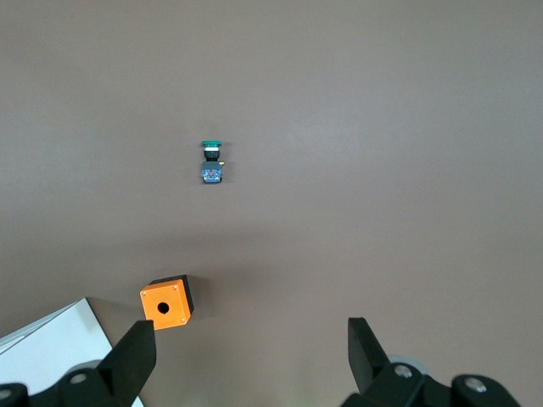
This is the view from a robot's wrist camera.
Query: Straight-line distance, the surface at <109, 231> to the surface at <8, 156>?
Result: 0.243 meters
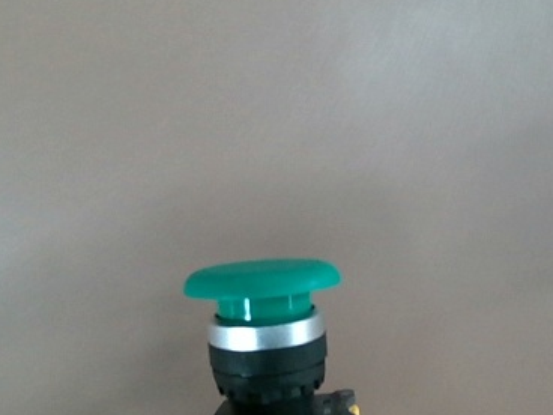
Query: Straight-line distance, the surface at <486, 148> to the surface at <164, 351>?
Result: 0.201 meters
